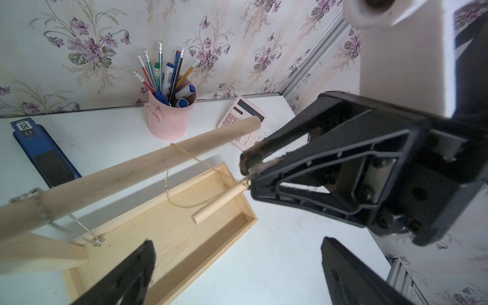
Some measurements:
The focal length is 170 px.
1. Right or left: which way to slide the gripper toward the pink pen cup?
left
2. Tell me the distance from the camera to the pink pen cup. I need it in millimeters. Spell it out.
three hundred forty-nine millimetres
